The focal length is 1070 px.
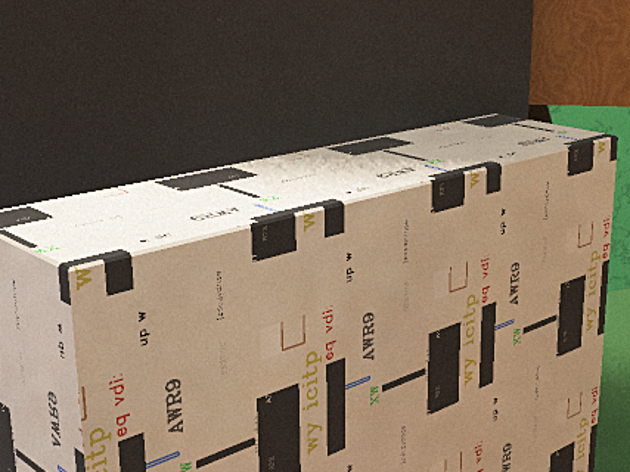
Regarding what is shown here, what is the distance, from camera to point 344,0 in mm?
432

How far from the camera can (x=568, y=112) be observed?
9.368 feet

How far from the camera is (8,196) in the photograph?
480 mm

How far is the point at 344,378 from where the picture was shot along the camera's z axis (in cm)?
30.9
